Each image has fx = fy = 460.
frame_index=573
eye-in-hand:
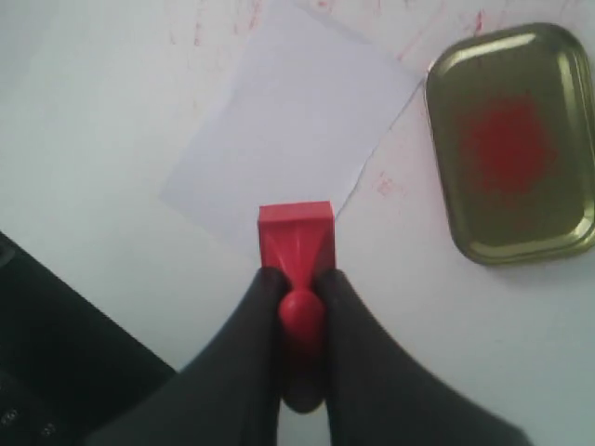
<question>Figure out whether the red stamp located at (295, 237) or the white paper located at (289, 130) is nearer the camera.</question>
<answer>the red stamp</answer>
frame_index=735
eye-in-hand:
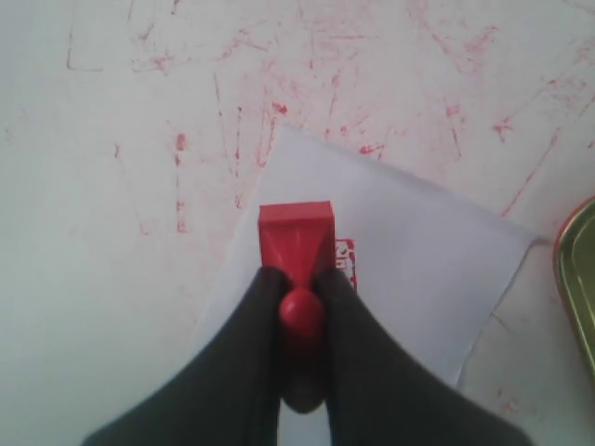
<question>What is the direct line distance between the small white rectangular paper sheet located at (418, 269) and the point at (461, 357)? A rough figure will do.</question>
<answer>38 mm</answer>
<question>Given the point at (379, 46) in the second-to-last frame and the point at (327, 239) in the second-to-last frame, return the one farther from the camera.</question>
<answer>the point at (379, 46) in the second-to-last frame</answer>
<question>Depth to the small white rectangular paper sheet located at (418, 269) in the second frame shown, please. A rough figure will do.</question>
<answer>177 mm</answer>
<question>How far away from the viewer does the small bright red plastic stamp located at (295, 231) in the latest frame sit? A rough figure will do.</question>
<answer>118 mm</answer>
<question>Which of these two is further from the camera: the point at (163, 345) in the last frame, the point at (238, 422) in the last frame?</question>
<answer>the point at (163, 345) in the last frame</answer>
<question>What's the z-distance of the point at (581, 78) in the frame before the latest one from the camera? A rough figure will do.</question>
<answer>255 mm</answer>
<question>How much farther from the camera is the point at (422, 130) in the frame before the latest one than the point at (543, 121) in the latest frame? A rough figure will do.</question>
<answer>108 mm</answer>
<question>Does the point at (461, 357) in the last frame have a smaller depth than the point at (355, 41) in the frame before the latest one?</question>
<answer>yes</answer>
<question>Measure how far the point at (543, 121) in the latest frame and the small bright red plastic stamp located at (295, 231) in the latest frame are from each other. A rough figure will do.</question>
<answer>108 mm</answer>
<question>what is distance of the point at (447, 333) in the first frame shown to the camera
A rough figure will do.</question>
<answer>286 mm</answer>
